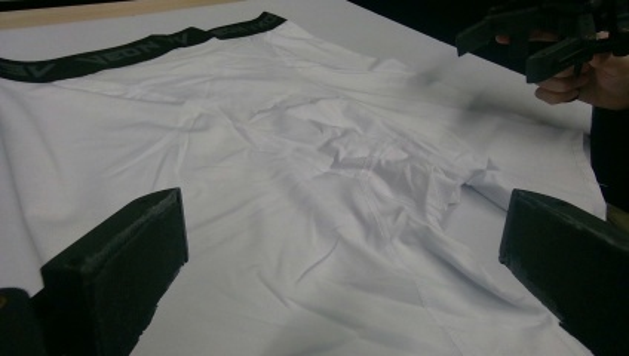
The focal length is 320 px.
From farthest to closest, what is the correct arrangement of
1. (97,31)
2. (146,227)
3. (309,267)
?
(97,31) > (309,267) > (146,227)

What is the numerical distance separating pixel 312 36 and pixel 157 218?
0.412 m

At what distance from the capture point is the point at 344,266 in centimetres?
18.0

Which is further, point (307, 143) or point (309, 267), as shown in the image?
point (307, 143)

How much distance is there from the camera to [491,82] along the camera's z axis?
0.453 meters

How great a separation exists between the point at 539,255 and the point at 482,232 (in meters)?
0.167

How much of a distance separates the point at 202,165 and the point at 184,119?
53mm

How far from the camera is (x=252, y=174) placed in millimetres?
217

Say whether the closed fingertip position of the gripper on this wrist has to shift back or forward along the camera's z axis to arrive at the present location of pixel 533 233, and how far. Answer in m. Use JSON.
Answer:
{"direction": "back", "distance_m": 0.036}

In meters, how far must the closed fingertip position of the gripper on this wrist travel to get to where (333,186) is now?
0.111

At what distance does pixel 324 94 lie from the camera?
1.052 feet

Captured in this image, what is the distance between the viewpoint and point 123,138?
8.51 inches

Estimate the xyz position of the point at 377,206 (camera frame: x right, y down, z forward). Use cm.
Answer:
(4.3, 2.0, 21.2)

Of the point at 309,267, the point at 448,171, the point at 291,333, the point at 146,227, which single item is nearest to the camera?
the point at 146,227

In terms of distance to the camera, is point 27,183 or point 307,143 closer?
point 27,183

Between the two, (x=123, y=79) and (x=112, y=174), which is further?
(x=123, y=79)

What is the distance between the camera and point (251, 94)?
28.9 centimetres

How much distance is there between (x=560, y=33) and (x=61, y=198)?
1.397ft

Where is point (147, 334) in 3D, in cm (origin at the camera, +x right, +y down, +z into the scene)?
(-7.0, 6.7, 13.5)

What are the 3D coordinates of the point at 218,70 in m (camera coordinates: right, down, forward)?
(-0.090, -0.103, 0.308)

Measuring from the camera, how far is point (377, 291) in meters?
0.173

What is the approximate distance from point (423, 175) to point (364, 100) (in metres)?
0.136

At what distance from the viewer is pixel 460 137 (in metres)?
0.316

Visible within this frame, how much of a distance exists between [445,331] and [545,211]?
11.6cm

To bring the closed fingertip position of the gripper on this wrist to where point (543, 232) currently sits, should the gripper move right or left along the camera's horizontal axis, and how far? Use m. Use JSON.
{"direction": "right", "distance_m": 0.043}

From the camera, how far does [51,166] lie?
18.6cm

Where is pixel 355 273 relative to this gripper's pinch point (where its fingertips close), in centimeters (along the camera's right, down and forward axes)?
(1.3, 4.7, 6.5)
